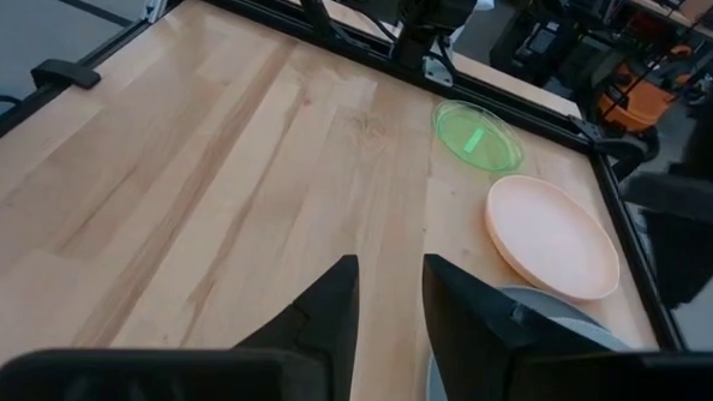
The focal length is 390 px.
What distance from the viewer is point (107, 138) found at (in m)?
0.382

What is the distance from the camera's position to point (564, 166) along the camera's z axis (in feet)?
2.087

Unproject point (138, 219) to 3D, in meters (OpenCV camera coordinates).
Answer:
(-0.192, 0.016, 0.338)

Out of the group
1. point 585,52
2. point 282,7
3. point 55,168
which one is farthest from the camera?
point 585,52

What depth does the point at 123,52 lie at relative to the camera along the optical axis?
47.0 cm

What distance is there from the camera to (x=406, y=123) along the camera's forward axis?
0.567m

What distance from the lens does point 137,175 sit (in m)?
0.366

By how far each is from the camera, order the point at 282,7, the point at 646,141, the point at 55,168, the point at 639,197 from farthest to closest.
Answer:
the point at 646,141
the point at 282,7
the point at 55,168
the point at 639,197

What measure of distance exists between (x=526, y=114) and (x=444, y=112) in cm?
16.6

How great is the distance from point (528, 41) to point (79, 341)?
3007mm

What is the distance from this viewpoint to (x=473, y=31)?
10.500 feet

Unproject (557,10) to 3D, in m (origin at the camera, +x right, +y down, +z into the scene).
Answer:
(1.400, -1.327, 2.714)

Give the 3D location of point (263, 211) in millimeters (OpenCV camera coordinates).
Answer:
(-93, 11, 386)

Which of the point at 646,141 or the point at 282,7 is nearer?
the point at 282,7

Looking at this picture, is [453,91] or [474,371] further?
[453,91]

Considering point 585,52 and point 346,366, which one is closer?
point 346,366

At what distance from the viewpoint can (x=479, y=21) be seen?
338.1 cm

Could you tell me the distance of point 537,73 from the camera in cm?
278.4

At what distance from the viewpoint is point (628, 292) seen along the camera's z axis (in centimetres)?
48.7

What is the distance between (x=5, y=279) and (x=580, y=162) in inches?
29.50

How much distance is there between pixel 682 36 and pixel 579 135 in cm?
292.5

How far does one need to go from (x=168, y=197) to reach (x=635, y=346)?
0.520 metres

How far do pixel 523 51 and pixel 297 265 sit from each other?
9.422 ft
